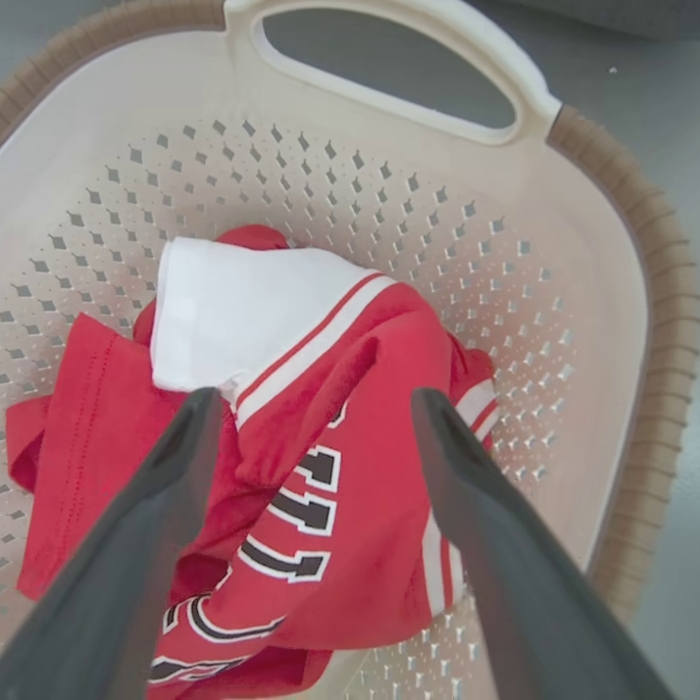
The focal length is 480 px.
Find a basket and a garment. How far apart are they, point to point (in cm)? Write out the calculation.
Basket: pixel (107, 159), depth ≈ 20.2 cm
Garment: pixel (321, 566), depth ≈ 15.4 cm
Difference across the image ≈ 17.5 cm
Depth difference = 20.2 − 15.4 = 4.8 cm
Total distance = √(difference across the image² + depth difference²) = √(17.5² + 4.8²) = 18.1 cm
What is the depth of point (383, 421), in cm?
16.2
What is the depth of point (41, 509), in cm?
18.7
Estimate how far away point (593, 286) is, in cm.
16.4
